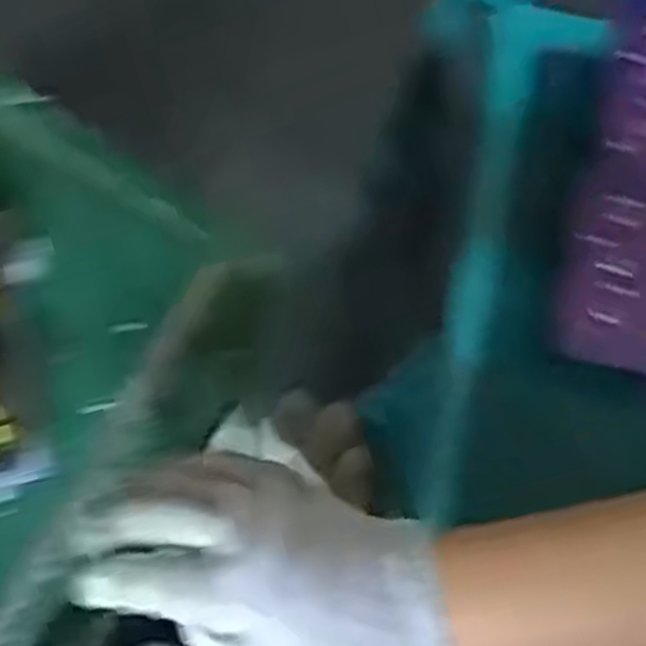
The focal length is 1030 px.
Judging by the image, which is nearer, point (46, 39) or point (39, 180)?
point (39, 180)

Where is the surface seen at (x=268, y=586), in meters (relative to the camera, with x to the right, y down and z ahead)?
(-0.021, 0.099, 0.383)

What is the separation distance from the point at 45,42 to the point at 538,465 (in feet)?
2.08

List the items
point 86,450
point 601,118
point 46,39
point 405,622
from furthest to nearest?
point 46,39
point 601,118
point 86,450
point 405,622

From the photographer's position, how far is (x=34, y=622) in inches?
18.99

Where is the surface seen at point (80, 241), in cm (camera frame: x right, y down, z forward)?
(-12.7, -4.2, 53.0)

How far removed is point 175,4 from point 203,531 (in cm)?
76.9

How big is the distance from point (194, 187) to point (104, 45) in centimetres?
16.9

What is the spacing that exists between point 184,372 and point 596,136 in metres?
0.41

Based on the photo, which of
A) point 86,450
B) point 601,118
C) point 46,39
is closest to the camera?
point 86,450

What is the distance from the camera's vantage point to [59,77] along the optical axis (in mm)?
1032

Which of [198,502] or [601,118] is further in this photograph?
[601,118]

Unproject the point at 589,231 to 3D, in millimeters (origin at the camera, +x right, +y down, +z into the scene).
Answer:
(184, -63, 763)

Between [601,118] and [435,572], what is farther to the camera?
[601,118]

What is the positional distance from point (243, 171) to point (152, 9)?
189mm

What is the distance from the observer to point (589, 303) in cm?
76.3

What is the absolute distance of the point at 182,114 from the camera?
1.06m

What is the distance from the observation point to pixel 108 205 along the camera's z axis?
0.54 metres

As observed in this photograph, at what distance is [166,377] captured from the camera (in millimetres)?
513

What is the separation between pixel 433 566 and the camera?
0.40 metres

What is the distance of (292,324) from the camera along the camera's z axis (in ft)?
3.65

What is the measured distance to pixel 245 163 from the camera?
1.09 metres

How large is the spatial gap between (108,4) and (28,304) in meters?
0.60
